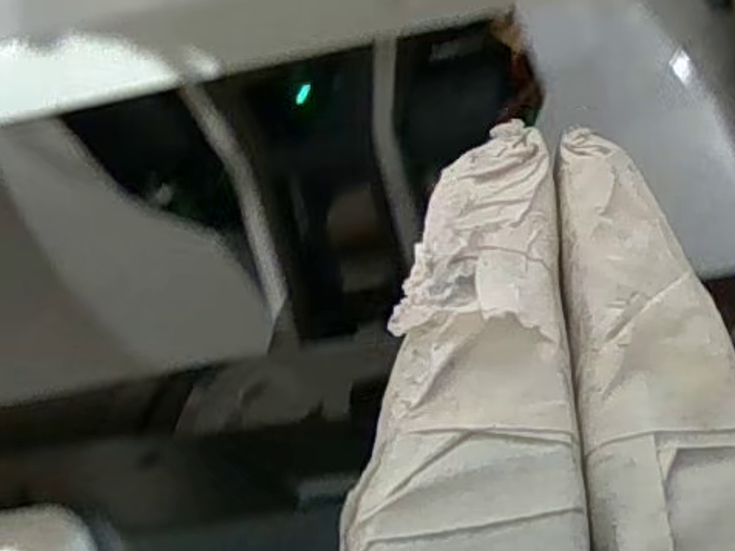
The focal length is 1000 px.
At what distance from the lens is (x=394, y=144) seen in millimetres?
656

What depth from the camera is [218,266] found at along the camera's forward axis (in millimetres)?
753

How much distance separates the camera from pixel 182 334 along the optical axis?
2.638ft

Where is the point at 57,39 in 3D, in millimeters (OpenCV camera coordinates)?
(-63, -49, 210)

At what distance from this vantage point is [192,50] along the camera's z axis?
20.3 cm

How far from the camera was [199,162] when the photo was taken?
2.351ft

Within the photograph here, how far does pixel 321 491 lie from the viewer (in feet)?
0.763

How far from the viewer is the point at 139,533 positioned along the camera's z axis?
25.7cm

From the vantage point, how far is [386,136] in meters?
0.655

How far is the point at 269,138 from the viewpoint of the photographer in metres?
0.689

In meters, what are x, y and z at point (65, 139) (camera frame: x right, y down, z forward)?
(-0.207, -0.095, 0.712)
